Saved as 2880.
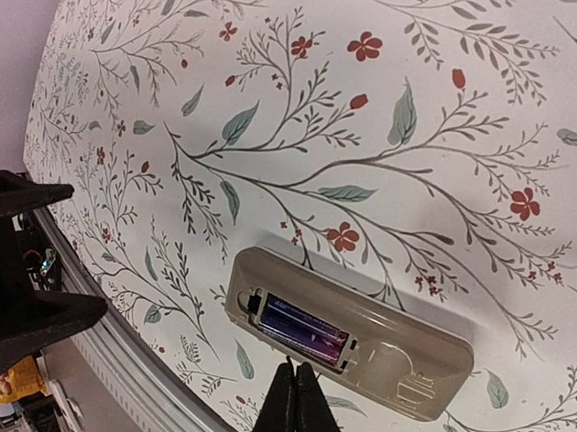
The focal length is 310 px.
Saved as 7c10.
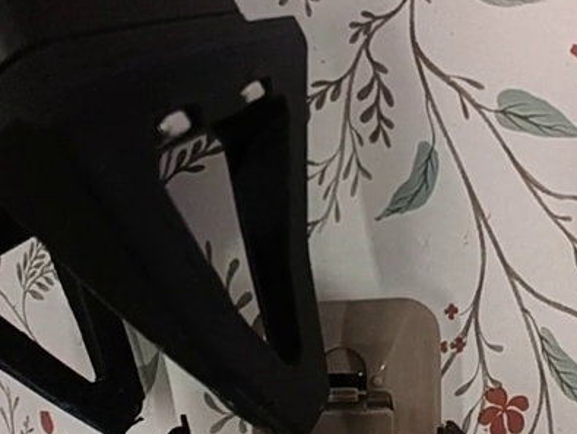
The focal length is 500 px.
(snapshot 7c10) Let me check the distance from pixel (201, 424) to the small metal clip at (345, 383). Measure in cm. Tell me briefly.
Straight line: 5.3 cm.
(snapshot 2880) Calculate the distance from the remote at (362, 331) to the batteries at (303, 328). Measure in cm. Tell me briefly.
Somewhere around 3.0 cm.
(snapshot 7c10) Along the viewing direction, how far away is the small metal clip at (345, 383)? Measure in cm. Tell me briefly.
It's roughly 11.4 cm from the lens.
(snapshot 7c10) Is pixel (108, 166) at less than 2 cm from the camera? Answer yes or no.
no
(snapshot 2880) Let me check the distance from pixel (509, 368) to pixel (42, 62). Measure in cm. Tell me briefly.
They're about 68.0 cm apart.
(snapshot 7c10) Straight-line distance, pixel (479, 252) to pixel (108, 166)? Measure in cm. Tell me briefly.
Straight line: 11.1 cm.
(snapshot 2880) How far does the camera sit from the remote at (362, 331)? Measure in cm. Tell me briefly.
Depth: 12.8 cm.
